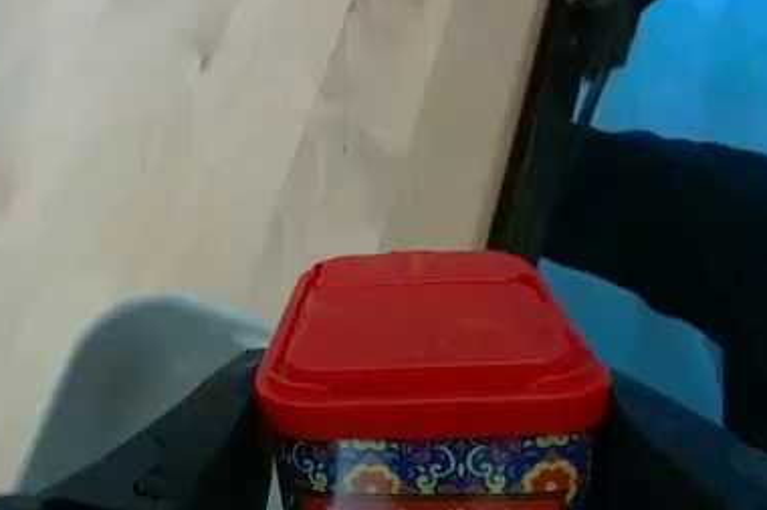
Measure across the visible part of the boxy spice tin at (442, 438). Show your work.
True size ≈ 3.9 cm
Opposite edges: (273, 438), (594, 438)
Apparent size = 594 - 273 = 321 px
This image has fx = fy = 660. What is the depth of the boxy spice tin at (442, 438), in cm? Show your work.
Distance = focal length * true size / apparent size = 660 * 3.9 / 321 = 8.0 cm
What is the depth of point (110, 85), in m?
0.263
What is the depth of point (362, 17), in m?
0.301
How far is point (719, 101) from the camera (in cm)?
136.5
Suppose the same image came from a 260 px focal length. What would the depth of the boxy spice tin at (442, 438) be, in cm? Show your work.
Distance = focal length * true size / apparent size = 260 * 3.9 / 321 = 3.2 cm
